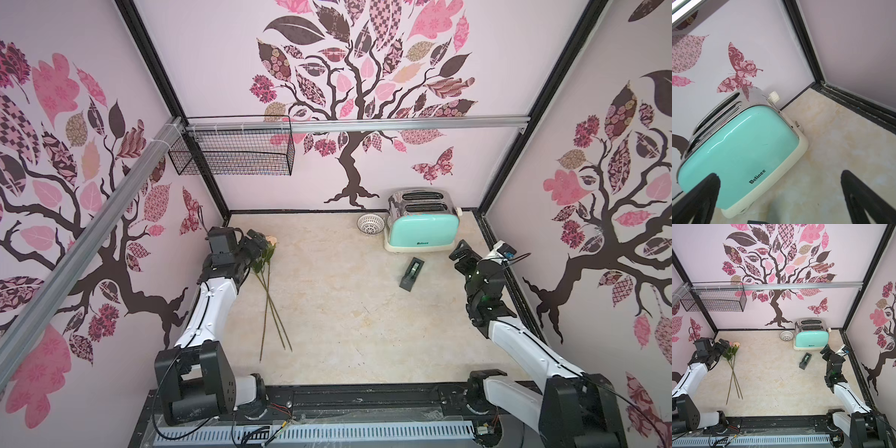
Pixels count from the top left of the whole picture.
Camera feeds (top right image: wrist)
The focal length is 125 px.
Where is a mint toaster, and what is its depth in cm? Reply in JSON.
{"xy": [741, 151], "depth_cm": 25.9}
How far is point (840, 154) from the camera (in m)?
0.292
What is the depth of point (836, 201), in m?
0.239
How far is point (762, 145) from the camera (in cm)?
27.1
